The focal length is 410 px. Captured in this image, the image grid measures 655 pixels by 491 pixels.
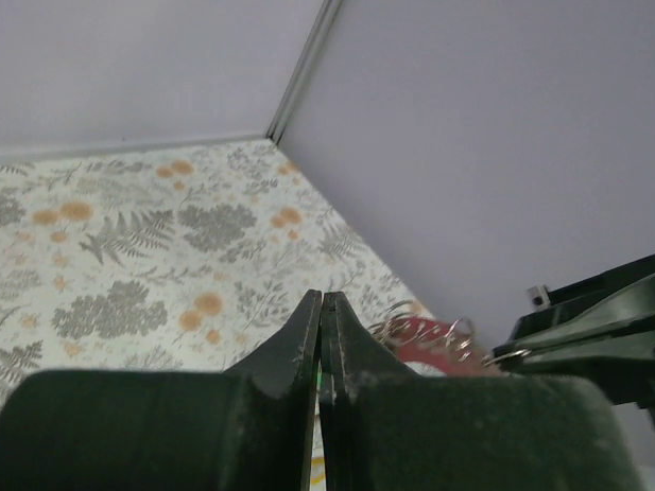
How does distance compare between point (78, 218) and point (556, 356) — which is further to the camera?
point (78, 218)

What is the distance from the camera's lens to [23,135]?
622 mm

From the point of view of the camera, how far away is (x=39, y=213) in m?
0.573

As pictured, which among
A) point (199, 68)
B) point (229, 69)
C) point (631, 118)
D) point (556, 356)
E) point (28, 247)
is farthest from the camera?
point (229, 69)

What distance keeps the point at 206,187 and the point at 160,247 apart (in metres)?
0.180

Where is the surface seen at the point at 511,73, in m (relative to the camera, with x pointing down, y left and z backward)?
(-0.274, -0.293, -0.654)

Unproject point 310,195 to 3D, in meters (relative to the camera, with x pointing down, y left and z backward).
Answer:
(-0.107, 0.037, -0.894)

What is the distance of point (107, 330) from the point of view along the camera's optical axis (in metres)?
0.505

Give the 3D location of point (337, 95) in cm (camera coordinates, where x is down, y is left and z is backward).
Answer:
(-31.8, -2.0, -87.9)

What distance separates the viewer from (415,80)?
2.489 feet

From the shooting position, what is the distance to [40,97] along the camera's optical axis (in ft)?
1.958

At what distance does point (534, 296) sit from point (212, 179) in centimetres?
64.5

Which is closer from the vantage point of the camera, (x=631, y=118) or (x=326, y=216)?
(x=631, y=118)

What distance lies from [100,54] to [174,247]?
0.999 ft

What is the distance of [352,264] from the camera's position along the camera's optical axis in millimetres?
799

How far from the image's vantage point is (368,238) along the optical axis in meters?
0.919

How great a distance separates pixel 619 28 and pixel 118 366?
0.779 meters

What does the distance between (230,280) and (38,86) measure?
0.387 meters

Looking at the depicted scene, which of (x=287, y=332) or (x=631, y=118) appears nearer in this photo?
(x=287, y=332)

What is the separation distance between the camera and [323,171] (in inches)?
37.63

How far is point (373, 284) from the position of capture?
0.785 metres

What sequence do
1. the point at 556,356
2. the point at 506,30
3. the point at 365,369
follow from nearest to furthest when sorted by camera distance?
1. the point at 365,369
2. the point at 556,356
3. the point at 506,30

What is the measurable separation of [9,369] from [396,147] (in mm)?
693
